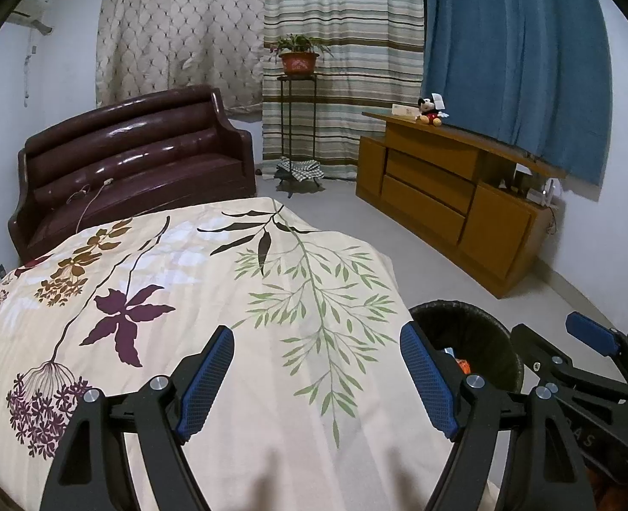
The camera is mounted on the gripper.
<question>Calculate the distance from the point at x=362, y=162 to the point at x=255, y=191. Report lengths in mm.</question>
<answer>The distance is about 839 millimetres.</answer>
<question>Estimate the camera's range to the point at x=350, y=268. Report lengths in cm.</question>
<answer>Its depth is about 32.5 centimetres.</answer>
